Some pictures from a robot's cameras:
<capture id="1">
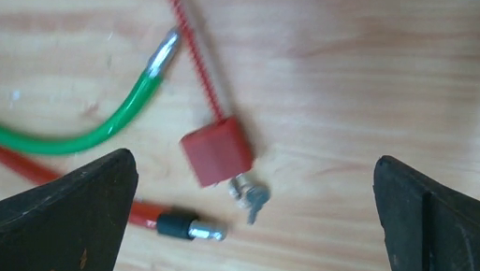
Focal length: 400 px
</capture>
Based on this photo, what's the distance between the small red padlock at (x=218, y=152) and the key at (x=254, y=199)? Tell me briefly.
Roughly 43 millimeters in a straight line.
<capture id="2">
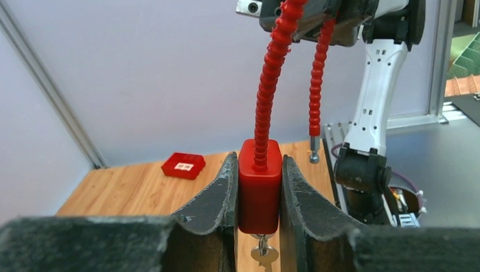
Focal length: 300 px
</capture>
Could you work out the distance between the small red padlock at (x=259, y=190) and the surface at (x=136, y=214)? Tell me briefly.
Straight line: 681 millimeters.
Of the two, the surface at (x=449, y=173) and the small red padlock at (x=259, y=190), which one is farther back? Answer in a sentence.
The surface at (x=449, y=173) lies farther out.
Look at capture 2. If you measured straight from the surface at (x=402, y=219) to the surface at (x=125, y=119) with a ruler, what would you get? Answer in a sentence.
It's about 763 millimeters.
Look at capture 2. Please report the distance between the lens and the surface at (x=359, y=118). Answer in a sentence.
The depth is 490 millimeters.
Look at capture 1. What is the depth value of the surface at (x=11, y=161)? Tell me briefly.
About 344 millimeters from the camera.
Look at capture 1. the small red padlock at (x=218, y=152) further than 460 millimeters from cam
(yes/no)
No
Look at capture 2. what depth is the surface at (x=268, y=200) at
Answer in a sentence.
That's 119 millimeters.
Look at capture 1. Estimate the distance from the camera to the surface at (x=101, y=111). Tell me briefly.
Maybe 282 millimeters.
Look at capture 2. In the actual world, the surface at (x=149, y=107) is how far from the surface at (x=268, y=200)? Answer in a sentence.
It comes to 802 millimeters.
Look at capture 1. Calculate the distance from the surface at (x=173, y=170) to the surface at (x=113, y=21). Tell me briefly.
103 millimeters
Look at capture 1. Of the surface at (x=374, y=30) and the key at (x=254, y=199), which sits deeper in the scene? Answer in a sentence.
The key at (x=254, y=199) is further away.
